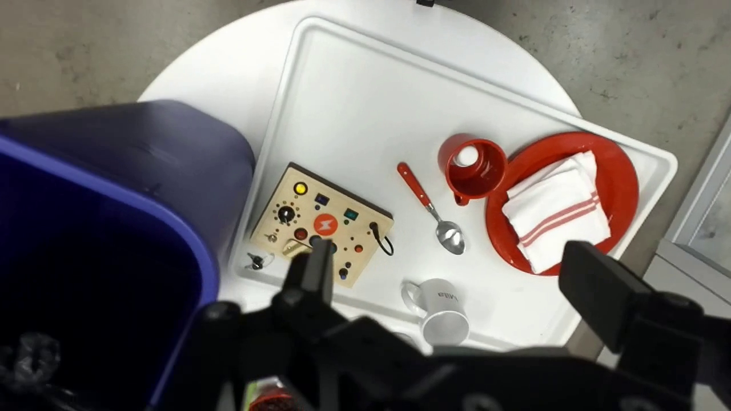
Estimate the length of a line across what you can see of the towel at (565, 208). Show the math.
Actual size ≈ 13.8 cm
Edges: (517, 233), (597, 192)
Apparent size = √((597 - 517)² + (233 - 192)²) = 90 px
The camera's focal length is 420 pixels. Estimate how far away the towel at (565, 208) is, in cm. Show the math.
Distance = focal length · actual size / apparent size = 420 · 13.8 / 90 = 64.4 cm
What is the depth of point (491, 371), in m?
0.09
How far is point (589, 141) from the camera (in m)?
0.67
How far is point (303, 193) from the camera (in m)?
0.69
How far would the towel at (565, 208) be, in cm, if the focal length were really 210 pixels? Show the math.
Distance = focal length · actual size / apparent size = 210 · 13.8 / 90 = 32.2 cm
